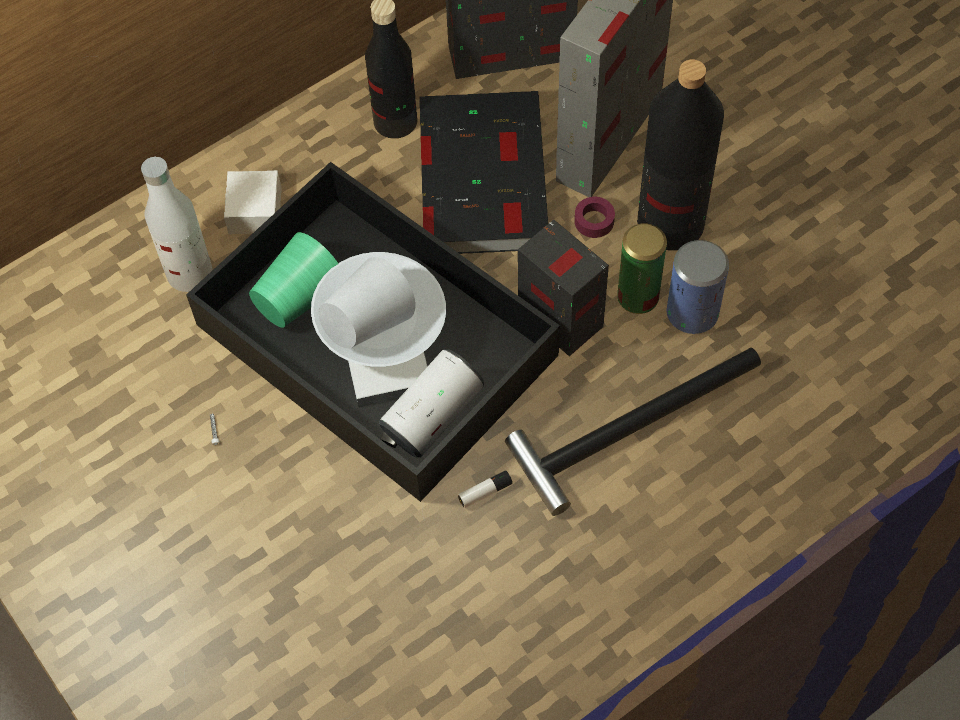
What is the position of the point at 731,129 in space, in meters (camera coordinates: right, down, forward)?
(0.339, -0.311, 2.193)

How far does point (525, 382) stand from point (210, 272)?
41.3cm

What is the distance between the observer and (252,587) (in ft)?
6.205

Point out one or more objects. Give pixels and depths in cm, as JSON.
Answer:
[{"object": "hammer", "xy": [618, 429], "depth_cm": 195.2}, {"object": "cup", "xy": [367, 304], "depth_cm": 191.2}]

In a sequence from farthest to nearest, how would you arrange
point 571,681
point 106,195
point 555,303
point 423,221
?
point 106,195 → point 423,221 → point 555,303 → point 571,681

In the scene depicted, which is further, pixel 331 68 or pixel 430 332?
pixel 331 68

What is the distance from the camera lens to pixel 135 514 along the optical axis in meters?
1.939

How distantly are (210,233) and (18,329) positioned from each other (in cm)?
27.3

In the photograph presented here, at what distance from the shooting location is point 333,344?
1.965 meters

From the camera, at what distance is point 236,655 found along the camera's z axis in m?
1.852

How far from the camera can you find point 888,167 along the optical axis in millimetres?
2157

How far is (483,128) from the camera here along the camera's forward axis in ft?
7.105

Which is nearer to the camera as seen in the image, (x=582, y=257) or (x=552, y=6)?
(x=582, y=257)

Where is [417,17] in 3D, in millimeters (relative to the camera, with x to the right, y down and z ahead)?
(-100, -549, 2608)

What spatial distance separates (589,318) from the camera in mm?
1992

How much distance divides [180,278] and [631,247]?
573 millimetres

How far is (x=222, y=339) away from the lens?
2.029 meters

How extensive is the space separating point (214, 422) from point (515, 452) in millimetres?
371
